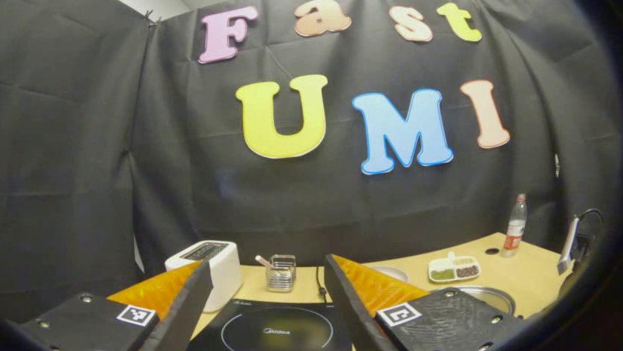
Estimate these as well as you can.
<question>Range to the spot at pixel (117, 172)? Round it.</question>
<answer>Estimated at 29 inches.</answer>
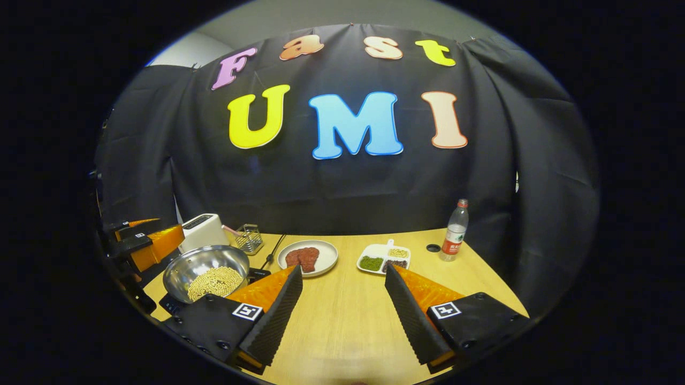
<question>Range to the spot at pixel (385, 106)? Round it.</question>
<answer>Estimated at 23 inches.</answer>
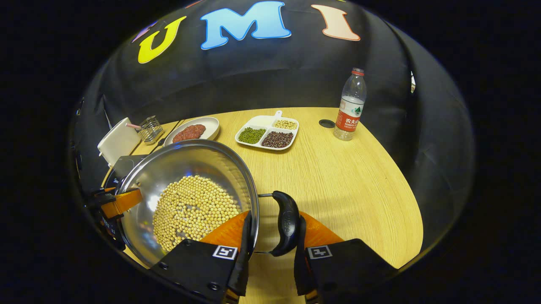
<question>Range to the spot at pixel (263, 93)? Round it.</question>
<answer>Estimated at 19 inches.</answer>
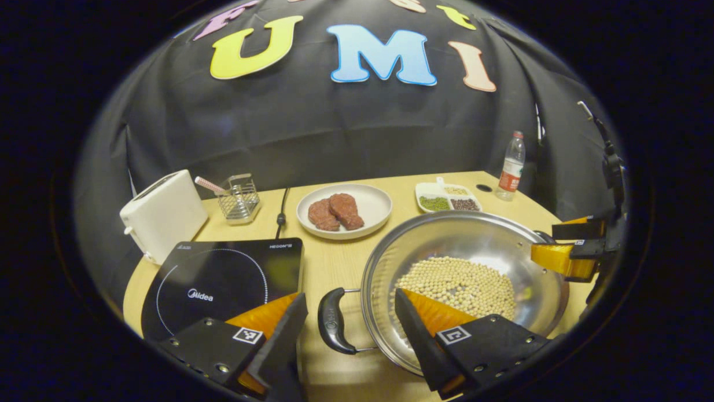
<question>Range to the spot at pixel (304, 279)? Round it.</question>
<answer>Estimated at 11 inches.</answer>
